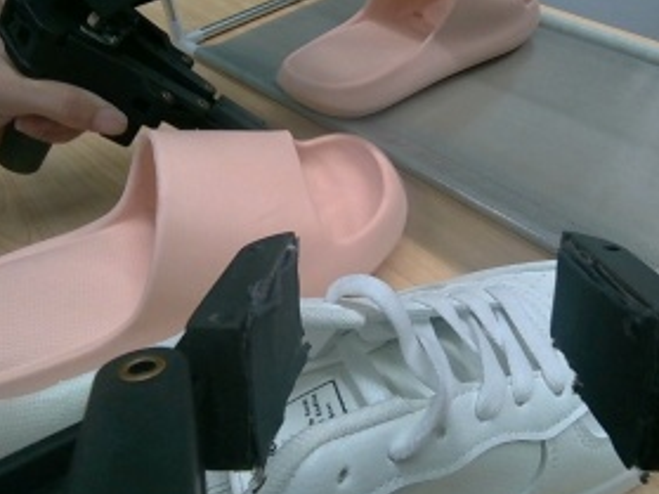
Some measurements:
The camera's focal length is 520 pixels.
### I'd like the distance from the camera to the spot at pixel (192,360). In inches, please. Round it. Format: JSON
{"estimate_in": 3}

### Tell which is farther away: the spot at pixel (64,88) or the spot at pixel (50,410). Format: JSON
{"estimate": "spot at pixel (64,88)"}

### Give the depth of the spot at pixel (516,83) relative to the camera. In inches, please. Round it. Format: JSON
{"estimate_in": 16}

